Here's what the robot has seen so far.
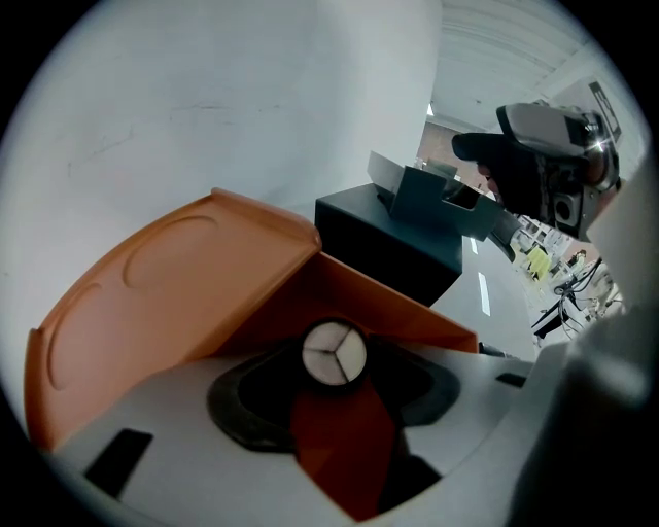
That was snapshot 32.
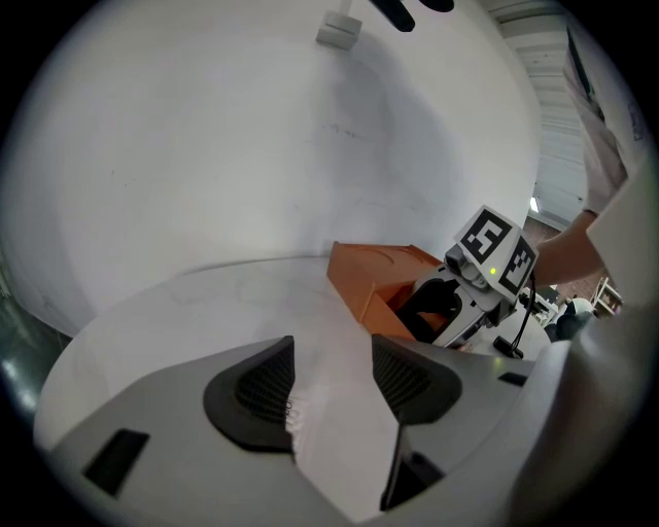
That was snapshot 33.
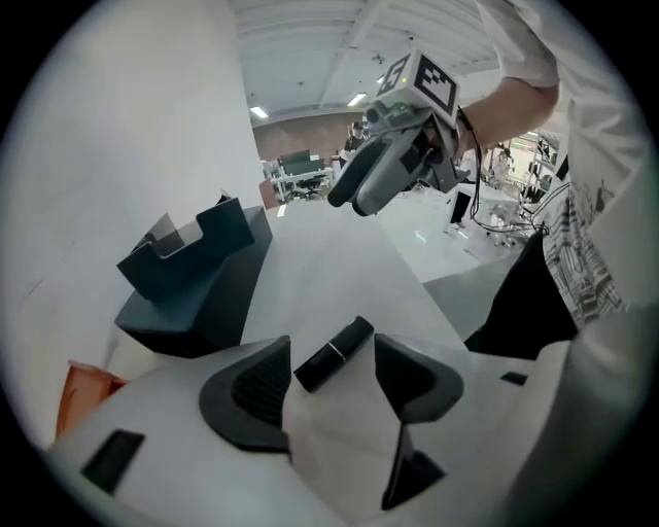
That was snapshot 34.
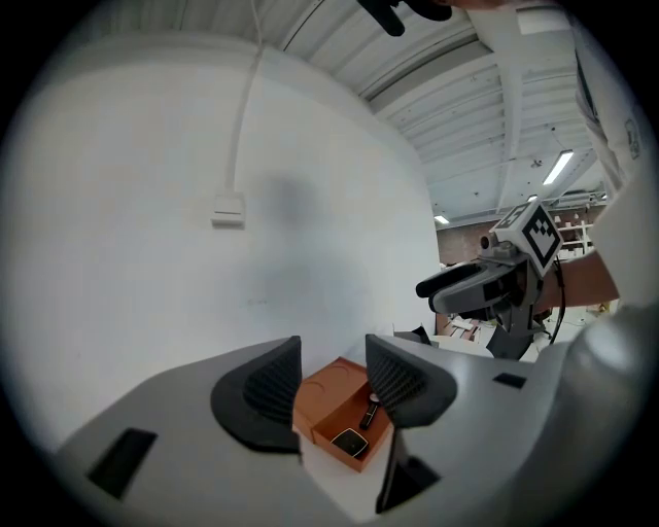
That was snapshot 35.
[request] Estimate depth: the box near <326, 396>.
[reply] 0.323 m.
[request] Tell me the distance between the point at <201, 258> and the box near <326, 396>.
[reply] 0.476 m.
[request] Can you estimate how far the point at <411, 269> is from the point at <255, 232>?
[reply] 1.028 m.
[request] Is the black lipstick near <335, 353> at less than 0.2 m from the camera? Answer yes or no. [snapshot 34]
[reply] Yes.
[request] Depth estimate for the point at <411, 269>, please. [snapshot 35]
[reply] 1.051 m.
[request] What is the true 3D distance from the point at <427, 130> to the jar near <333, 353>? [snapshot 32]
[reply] 5.640 m.
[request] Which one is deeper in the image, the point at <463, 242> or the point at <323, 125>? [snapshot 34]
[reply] The point at <323, 125>.
